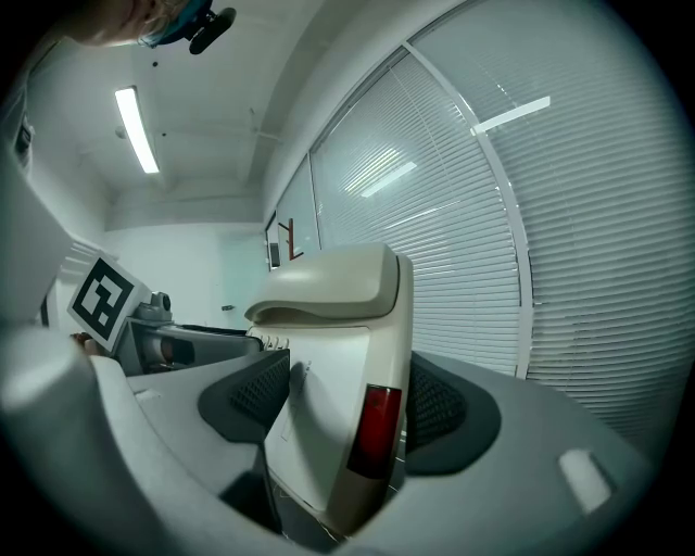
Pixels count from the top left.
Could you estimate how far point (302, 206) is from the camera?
153 centimeters

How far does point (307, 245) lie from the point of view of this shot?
147 centimeters

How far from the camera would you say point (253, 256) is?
295 centimeters

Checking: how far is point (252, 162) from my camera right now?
250 centimeters

